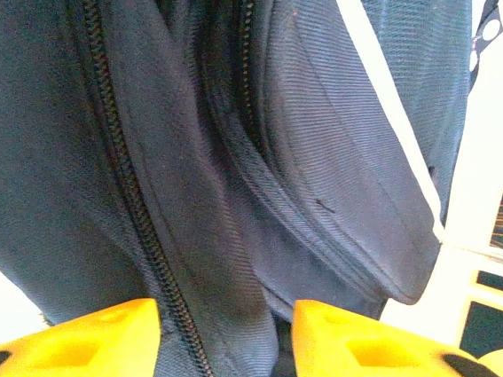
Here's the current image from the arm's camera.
**how do i move the hand so it points straight at the bag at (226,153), left/right and up/down
Answer in a sentence.**
Getting the TCP in line with the bag takes 0.000 meters to the right and 0.034 meters up.

**How far must I push the gripper forward so the fingertips line up with the bag? Answer in a sentence.**
Projected onto the approach axis, the distance from the fingertips to the bag comes to 0.031 meters.

